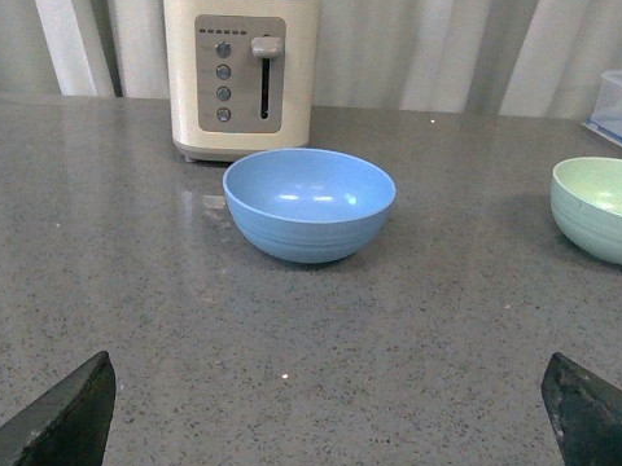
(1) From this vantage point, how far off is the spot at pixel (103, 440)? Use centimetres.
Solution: ~9.0 cm
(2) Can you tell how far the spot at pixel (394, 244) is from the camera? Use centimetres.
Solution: ~44.8 cm
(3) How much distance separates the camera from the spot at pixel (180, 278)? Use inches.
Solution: ~15.0 in
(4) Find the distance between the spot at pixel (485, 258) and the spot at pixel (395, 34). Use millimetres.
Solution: ~455 mm
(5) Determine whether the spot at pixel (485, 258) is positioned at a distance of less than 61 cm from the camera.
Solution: yes
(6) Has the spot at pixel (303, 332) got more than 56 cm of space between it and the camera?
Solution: no
